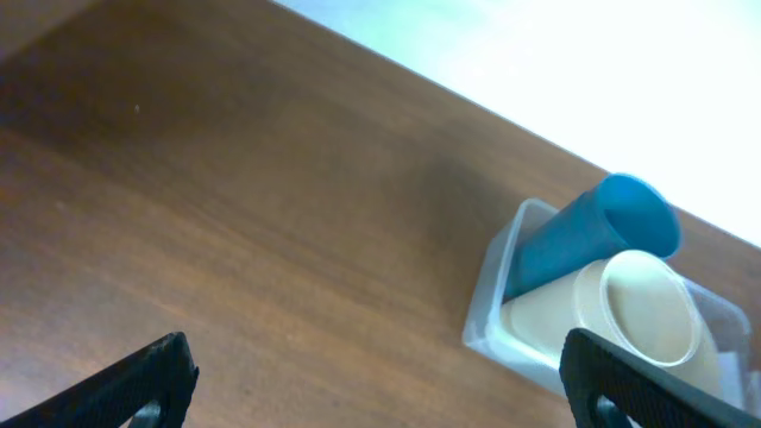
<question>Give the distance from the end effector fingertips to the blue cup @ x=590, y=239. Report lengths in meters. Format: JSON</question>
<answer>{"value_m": 0.329}</answer>
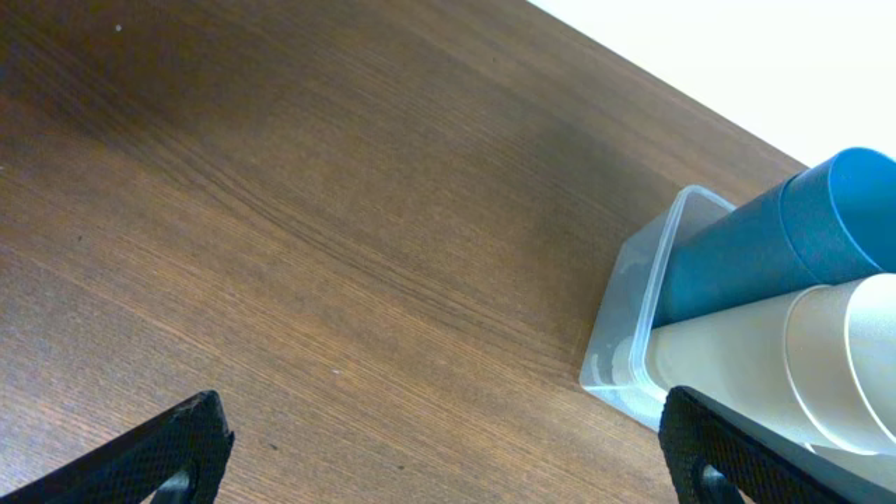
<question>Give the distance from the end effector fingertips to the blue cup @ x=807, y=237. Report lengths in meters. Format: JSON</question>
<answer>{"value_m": 0.277}</answer>
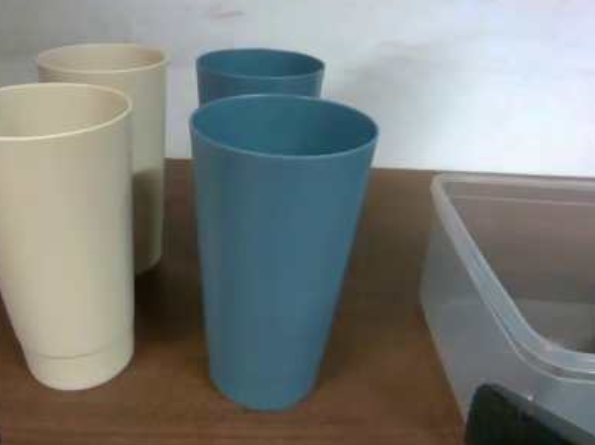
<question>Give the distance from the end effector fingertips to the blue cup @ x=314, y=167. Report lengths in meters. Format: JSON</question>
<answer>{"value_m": 0.128}</answer>
